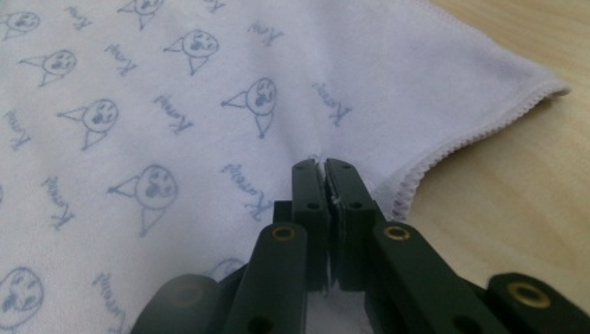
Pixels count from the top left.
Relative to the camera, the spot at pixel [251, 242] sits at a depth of 4.2 inches.
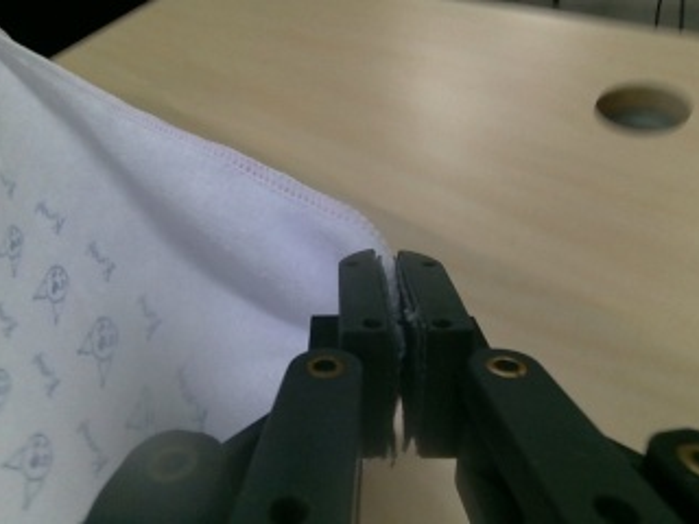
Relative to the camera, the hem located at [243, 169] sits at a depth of 6.3 inches.
